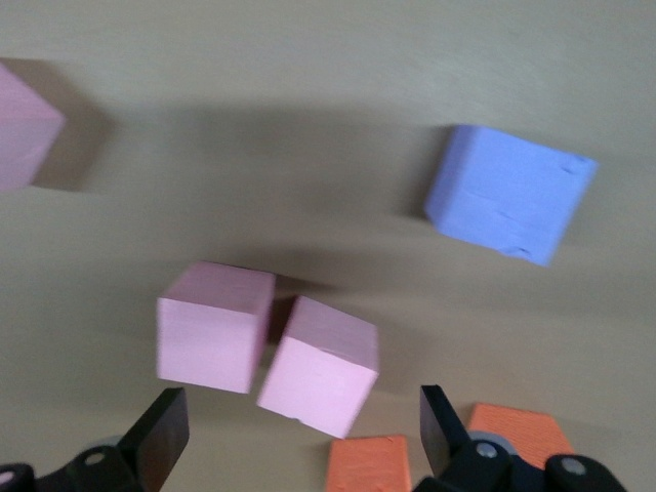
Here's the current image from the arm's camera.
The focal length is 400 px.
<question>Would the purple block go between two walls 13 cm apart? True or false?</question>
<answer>True</answer>
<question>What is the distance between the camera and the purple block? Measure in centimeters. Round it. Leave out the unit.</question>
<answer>25</answer>
